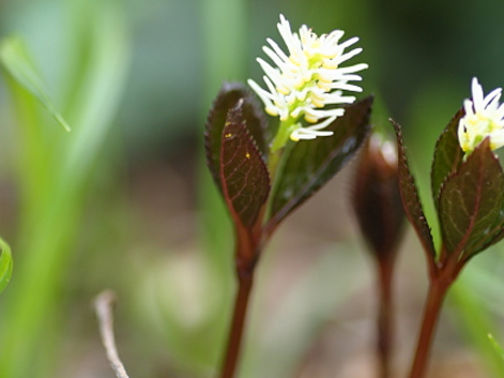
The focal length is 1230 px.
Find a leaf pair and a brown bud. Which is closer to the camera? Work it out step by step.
Leaf pair: pixel (253, 152), depth ≈ 19.4 cm
Brown bud: pixel (379, 197), depth ≈ 23.0 cm
Comparison: 19.4 < 23.0
Closer to the camera: leaf pair
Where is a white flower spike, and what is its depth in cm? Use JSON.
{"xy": [306, 81], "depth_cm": 18.7}
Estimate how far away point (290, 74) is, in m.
0.188
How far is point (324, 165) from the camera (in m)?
0.208
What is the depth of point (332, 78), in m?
0.186
